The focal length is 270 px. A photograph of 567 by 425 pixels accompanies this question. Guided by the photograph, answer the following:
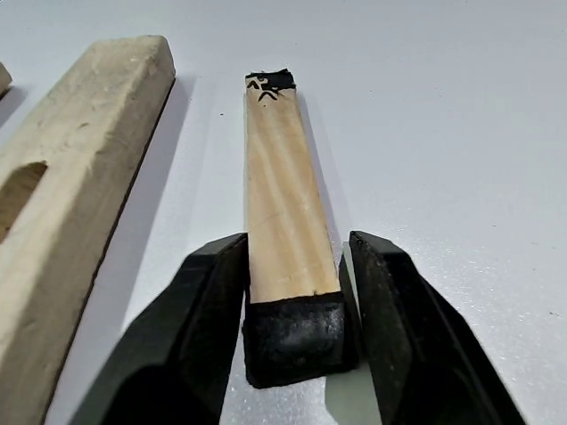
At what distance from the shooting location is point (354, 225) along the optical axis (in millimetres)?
119

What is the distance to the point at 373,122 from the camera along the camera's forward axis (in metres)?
0.153

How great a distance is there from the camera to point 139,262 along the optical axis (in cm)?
11.3

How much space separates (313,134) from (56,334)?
13.9 centimetres

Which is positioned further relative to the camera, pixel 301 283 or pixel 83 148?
pixel 83 148

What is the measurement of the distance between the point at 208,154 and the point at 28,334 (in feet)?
0.340

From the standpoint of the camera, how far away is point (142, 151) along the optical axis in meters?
0.149

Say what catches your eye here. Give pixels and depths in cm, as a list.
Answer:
- thin crossbar (283, 194): 11.1 cm

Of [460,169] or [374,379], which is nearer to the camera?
[374,379]

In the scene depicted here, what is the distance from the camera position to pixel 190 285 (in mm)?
65

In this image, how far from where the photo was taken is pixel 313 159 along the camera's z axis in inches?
5.58

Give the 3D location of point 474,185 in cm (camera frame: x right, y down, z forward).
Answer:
(8.8, -1.2, 12.5)

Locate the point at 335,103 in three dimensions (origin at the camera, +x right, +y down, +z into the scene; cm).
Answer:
(3.1, -6.5, 16.5)

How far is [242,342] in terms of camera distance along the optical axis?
0.297 feet

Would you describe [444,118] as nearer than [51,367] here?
No

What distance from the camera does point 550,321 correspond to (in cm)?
9.0

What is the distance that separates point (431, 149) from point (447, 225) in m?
0.046

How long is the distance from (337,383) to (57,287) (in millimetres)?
98
